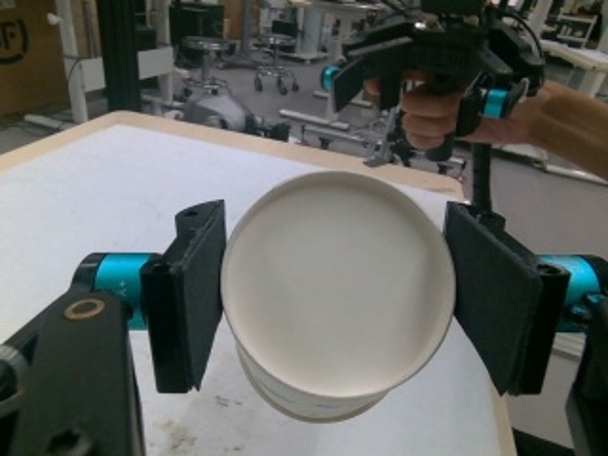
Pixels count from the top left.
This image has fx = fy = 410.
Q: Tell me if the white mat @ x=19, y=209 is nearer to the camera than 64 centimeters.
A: yes
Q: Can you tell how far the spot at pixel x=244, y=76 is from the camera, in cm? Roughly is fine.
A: 365 centimeters
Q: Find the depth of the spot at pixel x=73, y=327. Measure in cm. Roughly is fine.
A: 6 centimeters
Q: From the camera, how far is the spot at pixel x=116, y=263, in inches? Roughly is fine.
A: 3 inches
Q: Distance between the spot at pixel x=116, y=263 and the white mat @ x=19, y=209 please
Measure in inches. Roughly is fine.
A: 15 inches
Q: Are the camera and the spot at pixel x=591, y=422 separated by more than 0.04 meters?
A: yes
